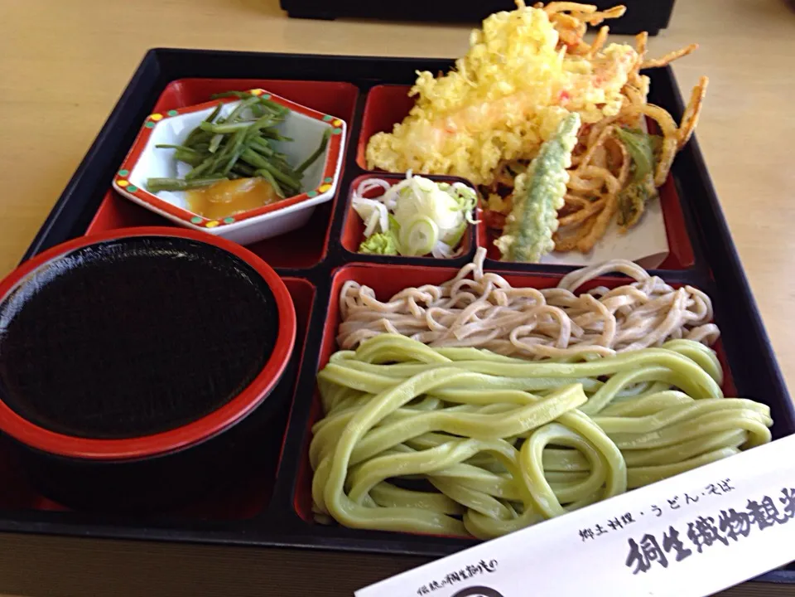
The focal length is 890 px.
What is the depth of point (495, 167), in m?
0.444
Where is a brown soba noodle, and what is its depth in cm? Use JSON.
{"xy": [532, 314], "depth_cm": 36.4}
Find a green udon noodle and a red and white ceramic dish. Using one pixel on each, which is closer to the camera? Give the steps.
Green udon noodle: at (512, 434), depth ≈ 31.5 cm
Red and white ceramic dish: at (253, 218), depth ≈ 40.1 cm
Comparison: 31.5 < 40.1
Answer: green udon noodle
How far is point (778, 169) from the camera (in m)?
0.493
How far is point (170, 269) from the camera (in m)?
0.338
